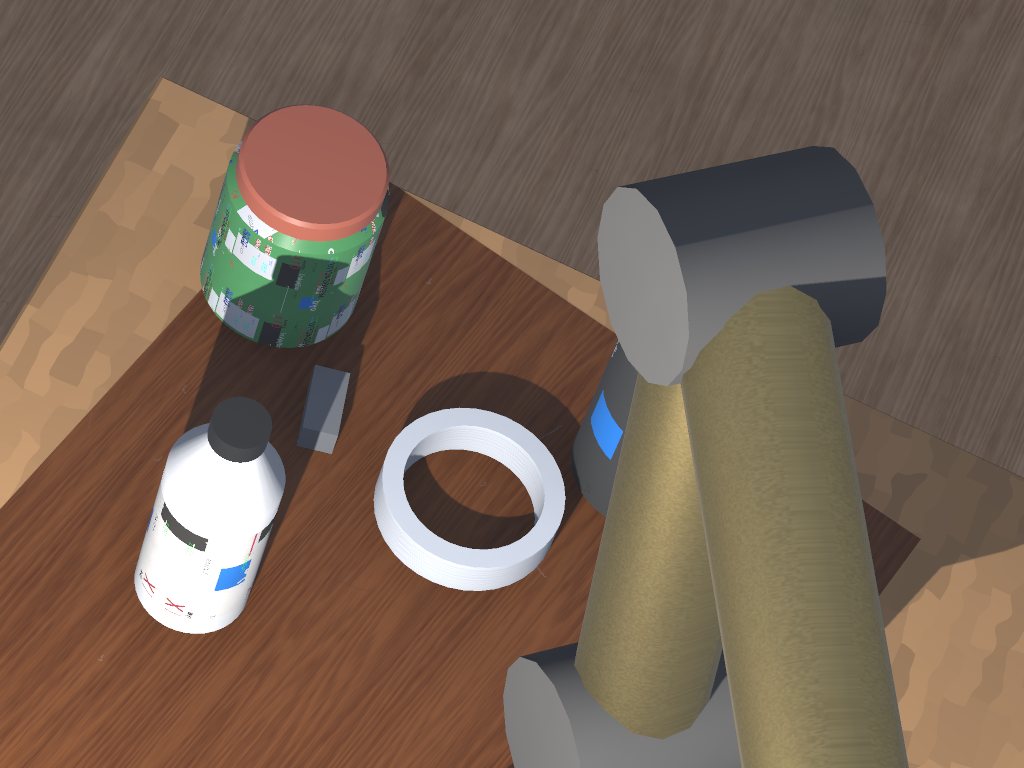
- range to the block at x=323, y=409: 7.8 ft
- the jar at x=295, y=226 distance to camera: 7.6 ft
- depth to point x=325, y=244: 7.6 ft
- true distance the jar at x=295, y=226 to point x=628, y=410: 0.6 ft
